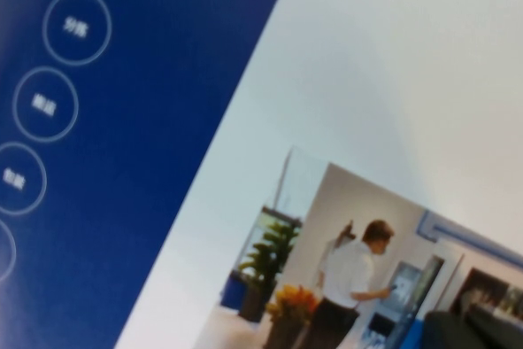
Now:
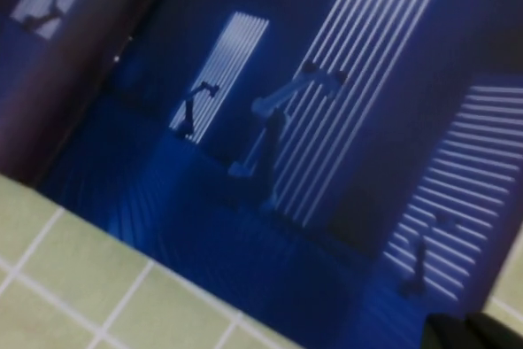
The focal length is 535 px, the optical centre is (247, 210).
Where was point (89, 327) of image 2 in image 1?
out of view
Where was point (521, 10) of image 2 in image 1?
out of view
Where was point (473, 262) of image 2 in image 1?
out of view
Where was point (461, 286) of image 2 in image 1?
out of view
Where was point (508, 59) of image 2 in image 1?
out of view
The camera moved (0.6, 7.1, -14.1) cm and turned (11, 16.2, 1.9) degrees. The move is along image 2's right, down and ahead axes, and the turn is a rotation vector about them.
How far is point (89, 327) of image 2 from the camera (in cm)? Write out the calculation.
Match in image 1: out of view, so can't triangulate
Estimated depth ≈ 25.5 cm
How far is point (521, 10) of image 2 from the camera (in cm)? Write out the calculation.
Match in image 1: out of view, so can't triangulate
Estimated depth ≈ 28.7 cm
